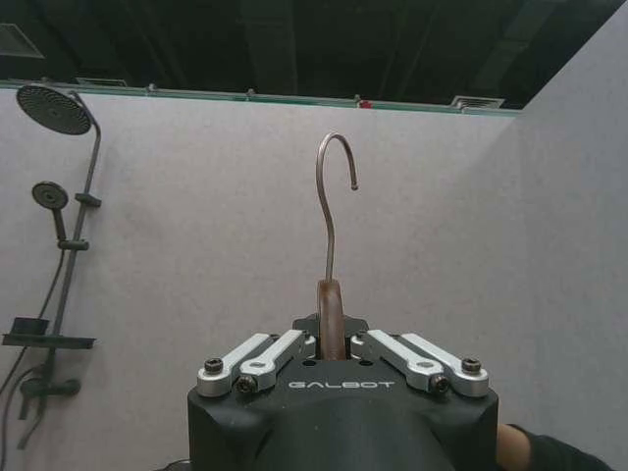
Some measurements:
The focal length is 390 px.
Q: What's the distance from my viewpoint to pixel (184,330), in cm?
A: 146.8
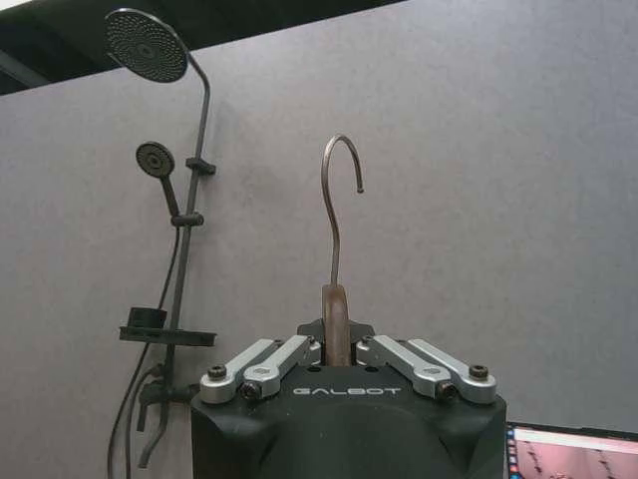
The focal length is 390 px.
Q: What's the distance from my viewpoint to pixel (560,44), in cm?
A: 102.7
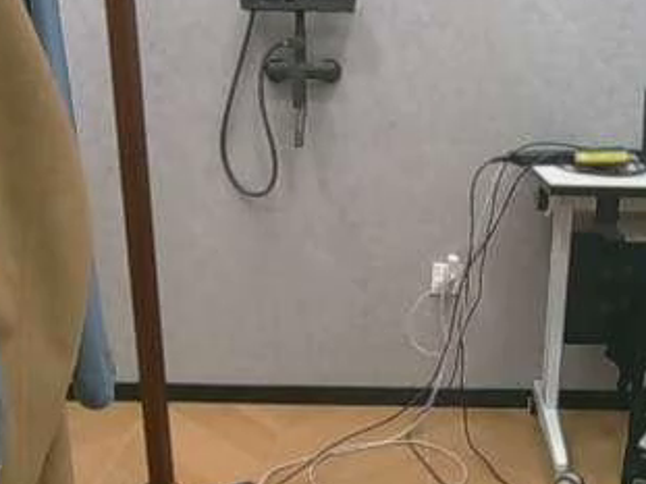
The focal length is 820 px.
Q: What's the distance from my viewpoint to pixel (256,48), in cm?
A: 217.2
